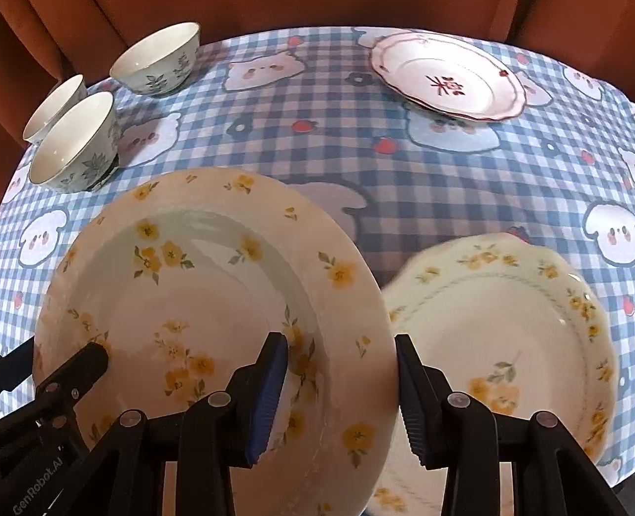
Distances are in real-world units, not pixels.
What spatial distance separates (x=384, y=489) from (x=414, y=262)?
137 mm

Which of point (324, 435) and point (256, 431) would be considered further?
point (324, 435)

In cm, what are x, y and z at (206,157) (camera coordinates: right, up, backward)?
(-10.7, 9.6, -26.8)

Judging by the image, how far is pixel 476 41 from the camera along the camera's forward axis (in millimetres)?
312

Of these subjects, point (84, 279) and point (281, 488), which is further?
point (84, 279)

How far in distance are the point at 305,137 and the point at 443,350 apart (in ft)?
0.69

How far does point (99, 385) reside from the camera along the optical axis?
0.12 meters

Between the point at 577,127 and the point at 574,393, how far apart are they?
33.7cm

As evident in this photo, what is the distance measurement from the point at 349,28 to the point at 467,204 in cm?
31.0

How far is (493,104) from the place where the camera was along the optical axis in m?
0.26

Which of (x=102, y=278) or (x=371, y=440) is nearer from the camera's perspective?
(x=371, y=440)

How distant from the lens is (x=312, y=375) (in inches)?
4.22

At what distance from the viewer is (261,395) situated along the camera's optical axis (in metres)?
0.08

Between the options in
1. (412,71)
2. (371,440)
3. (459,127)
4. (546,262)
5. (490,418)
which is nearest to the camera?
(490,418)

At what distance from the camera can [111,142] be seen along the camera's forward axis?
0.24 metres

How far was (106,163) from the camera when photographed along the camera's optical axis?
0.800 ft

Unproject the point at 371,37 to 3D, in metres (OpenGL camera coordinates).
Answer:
(0.069, 0.305, -0.333)

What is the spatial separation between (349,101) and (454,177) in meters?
0.13

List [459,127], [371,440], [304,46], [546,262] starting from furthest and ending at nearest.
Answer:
[304,46]
[459,127]
[546,262]
[371,440]

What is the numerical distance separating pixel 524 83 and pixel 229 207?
1.401ft

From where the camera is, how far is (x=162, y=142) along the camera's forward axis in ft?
0.93

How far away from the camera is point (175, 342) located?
5.32 inches

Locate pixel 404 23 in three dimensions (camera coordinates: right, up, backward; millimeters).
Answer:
(119, 343, -332)
